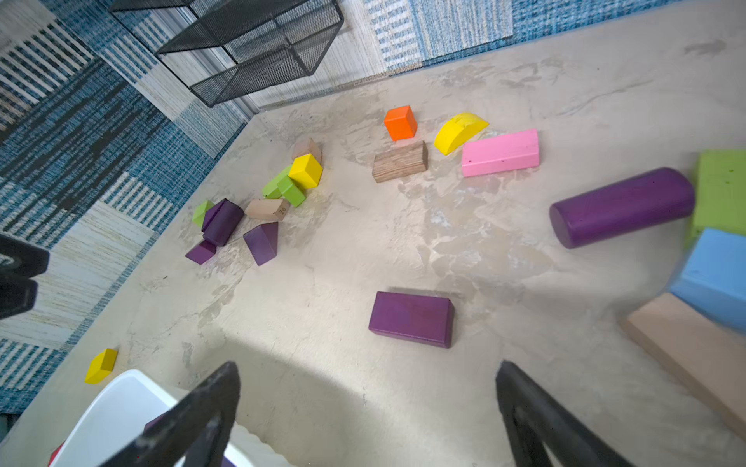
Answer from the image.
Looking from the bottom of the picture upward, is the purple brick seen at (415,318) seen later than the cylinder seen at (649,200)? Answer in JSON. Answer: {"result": "no"}
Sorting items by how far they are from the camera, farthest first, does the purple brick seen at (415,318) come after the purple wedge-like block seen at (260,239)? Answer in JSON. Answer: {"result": "yes"}
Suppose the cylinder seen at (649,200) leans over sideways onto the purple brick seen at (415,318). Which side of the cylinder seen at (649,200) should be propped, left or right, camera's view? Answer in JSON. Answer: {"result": "left"}
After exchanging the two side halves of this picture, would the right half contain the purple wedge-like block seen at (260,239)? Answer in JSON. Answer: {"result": "yes"}
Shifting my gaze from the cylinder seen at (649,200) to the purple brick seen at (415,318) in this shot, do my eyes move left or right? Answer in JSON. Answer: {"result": "left"}
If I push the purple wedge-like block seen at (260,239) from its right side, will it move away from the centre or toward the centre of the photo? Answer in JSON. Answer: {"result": "away from the centre"}
